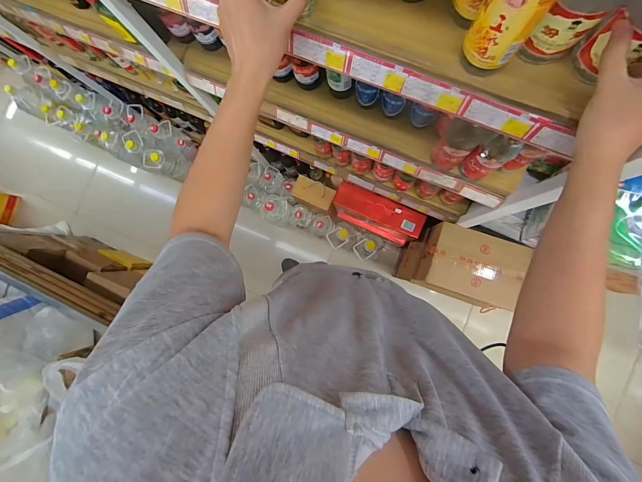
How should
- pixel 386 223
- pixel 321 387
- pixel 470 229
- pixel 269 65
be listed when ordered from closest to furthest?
pixel 321 387, pixel 269 65, pixel 470 229, pixel 386 223

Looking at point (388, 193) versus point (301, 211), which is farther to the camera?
point (301, 211)

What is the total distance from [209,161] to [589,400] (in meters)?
0.52

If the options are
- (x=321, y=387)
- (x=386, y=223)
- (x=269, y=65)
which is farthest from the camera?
(x=386, y=223)

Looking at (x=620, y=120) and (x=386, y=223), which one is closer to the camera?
(x=620, y=120)

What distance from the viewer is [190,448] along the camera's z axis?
0.541 feet

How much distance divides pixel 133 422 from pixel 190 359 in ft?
0.14

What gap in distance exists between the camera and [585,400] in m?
0.30

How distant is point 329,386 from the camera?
23.4 centimetres

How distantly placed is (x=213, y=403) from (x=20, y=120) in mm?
2813

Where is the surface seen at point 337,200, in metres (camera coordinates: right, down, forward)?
(0.065, -0.160, 1.157)

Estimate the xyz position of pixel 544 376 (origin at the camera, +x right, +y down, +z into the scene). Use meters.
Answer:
(0.251, 0.152, 0.329)

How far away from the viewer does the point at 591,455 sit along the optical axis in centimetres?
25.0

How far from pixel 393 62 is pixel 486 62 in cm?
11.7

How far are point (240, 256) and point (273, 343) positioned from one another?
72.94 inches

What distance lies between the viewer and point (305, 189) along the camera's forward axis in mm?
1326

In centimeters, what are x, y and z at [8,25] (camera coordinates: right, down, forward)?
(-124.3, -85.7, 116.3)

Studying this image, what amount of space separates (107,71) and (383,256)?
1525 millimetres

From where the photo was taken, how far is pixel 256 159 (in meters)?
1.45

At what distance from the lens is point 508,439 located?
248 mm

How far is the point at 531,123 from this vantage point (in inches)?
15.14

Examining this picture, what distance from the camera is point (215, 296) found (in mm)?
272
